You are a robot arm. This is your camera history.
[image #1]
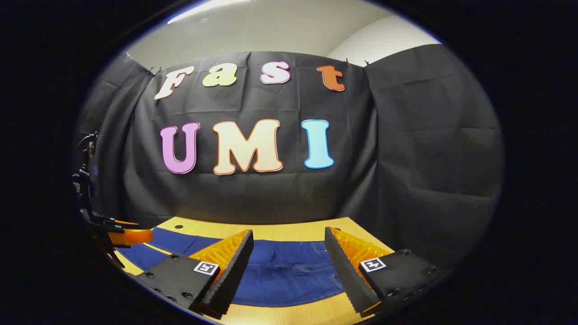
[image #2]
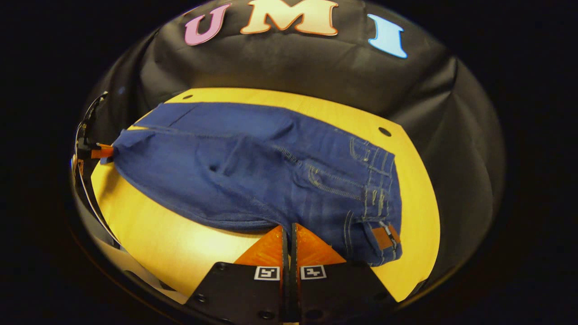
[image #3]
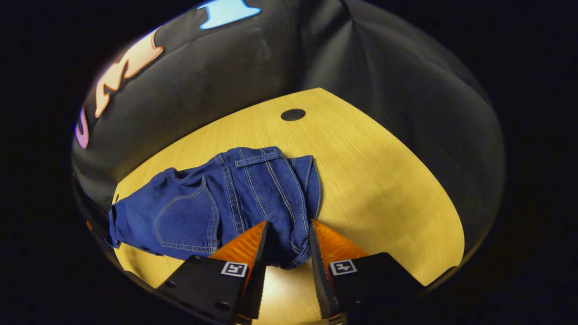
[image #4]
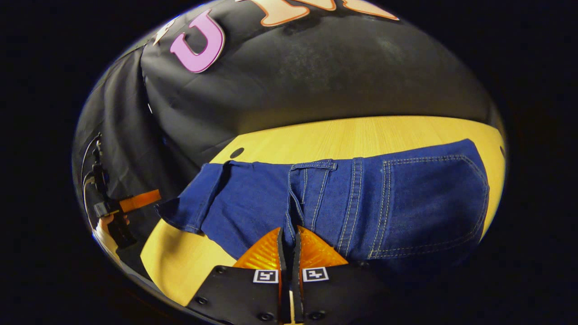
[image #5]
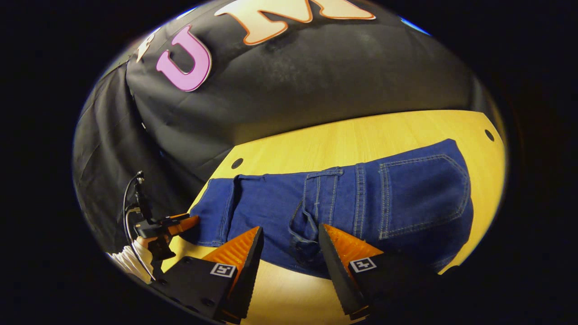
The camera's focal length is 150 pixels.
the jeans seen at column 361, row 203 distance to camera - 16 cm
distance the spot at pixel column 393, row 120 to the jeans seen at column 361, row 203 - 32 cm
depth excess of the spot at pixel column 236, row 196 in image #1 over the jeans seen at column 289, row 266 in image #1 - 40 cm
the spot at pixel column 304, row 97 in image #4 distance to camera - 36 cm
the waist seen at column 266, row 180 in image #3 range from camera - 18 cm
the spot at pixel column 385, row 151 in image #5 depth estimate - 26 cm
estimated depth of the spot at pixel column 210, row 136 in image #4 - 60 cm
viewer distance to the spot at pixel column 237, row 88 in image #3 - 38 cm
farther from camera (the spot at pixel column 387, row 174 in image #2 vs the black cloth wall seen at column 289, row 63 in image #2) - the black cloth wall seen at column 289, row 63 in image #2
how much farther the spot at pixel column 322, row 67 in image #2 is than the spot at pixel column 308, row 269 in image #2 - 39 cm
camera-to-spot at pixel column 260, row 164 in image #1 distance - 80 cm
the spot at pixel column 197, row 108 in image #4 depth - 50 cm
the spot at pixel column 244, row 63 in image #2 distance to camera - 48 cm
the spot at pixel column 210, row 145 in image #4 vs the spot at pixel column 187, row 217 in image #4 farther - the spot at pixel column 210, row 145 in image #4
